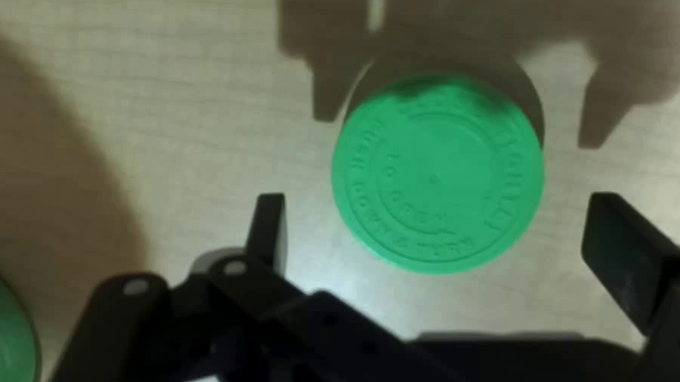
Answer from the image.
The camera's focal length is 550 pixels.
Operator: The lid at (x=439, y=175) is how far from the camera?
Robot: roughly 7.3 in
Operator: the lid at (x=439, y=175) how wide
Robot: roughly 2.8 in
